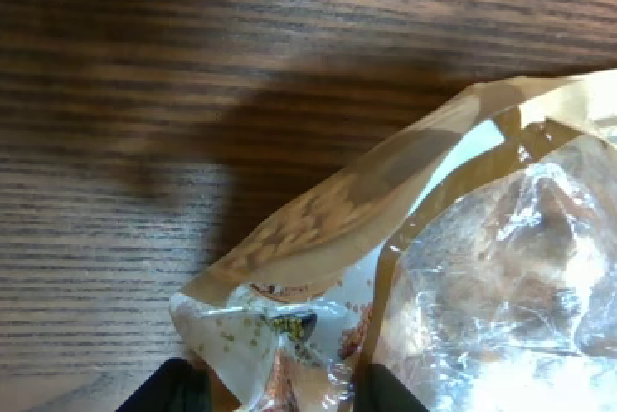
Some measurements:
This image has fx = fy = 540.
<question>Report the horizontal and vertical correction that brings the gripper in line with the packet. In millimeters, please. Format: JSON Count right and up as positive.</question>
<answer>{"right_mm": 56, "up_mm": 13}</answer>
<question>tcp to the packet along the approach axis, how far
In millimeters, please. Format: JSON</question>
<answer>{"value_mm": 23}</answer>
